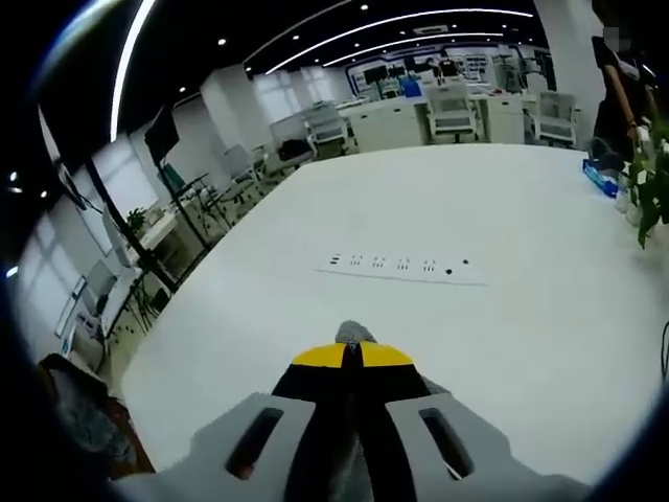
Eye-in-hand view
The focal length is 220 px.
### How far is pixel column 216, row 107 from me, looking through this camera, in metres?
Looks like 3.109m.

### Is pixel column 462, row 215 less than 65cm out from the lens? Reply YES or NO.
YES

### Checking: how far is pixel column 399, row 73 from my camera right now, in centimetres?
Its depth is about 414.7cm.

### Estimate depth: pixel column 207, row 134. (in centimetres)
The camera is 366.2cm from pixel column 207, row 134.

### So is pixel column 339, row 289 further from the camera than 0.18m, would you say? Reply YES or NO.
YES

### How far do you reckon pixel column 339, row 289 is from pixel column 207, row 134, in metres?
It's about 5.064m.

